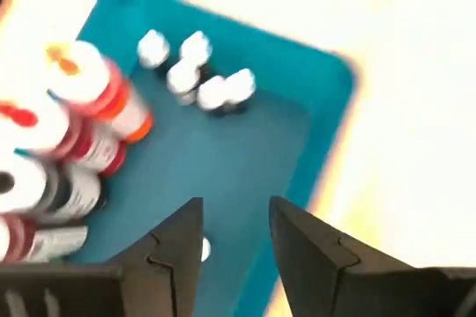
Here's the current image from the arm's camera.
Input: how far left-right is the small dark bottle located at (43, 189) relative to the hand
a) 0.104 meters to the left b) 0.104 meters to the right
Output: a) 0.104 meters to the left
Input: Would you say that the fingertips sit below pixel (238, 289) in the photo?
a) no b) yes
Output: a) no
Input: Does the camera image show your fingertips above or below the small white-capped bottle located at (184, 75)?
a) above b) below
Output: b) below
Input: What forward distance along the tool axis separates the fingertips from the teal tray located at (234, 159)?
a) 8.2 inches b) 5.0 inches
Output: b) 5.0 inches
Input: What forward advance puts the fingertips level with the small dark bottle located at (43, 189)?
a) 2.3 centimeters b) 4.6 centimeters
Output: b) 4.6 centimeters
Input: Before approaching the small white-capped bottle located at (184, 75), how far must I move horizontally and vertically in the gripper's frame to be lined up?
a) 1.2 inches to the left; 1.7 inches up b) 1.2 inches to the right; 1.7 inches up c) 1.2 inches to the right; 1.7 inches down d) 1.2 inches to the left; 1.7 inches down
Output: a) 1.2 inches to the left; 1.7 inches up
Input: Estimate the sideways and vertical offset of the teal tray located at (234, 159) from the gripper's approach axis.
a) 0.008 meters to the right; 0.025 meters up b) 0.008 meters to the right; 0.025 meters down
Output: b) 0.008 meters to the right; 0.025 meters down
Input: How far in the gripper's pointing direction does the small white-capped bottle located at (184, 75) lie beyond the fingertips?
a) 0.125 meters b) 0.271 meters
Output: a) 0.125 meters
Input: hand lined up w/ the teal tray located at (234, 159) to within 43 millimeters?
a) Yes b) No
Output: a) Yes
